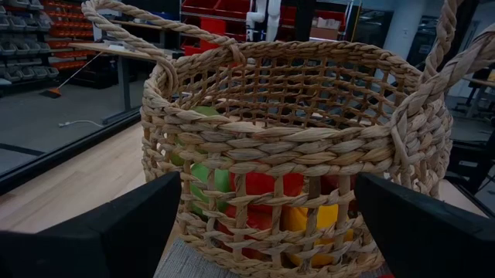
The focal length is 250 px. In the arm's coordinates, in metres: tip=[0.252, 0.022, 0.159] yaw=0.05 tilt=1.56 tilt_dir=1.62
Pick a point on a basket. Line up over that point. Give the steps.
Basket: pixel (336, 139)
Where the gripper would land: below the image
Offset right in the image ≈ 0.040 m
Offset up in the image ≈ 0.044 m
Image right, in the arm's axes = (cos(yaw), sin(yaw)) = (cos(0.05), sin(0.05)) = (0.999, 0.050)
Image up, in the arm's axes = (-sin(yaw), cos(yaw)) = (-0.050, 0.999)
Move = offset right · image right + offset up · image up = 0.040 · (0.999, 0.050) + 0.044 · (-0.050, 0.999) = (0.038, 0.046) m
New position = tip + move = (0.252, 0.022) + (0.038, 0.046) = (0.290, 0.068) m
Length of the move = √(0.038² + 0.046²) = 0.060 m
Lined up already (within 0.02 m)? 0.060 ≥ 0.02, so no
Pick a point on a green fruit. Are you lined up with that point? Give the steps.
Green fruit: pixel (199, 170)
Where the gripper would land: below the image
Offset right in the image ≈ -0.043 m
Offset up in the image ≈ 0.071 m
Image right, in the arm's axes = (cos(yaw), sin(yaw)) = (cos(0.05), sin(0.05)) = (0.999, 0.050)
Image up, in the arm's axes = (-sin(yaw), cos(yaw)) = (-0.050, 0.999)
Move = offset right · image right + offset up · image up = -0.043 · (0.999, 0.050) + 0.071 · (-0.050, 0.999) = (-0.047, 0.069) m
New position = tip + move = (0.252, 0.022) + (-0.047, 0.069) = (0.205, 0.091) m
Length of the move = √((-0.047)² + 0.069²) = 0.083 m
Lined up (within 0.02 m)? 0.083 ≥ 0.02, so no
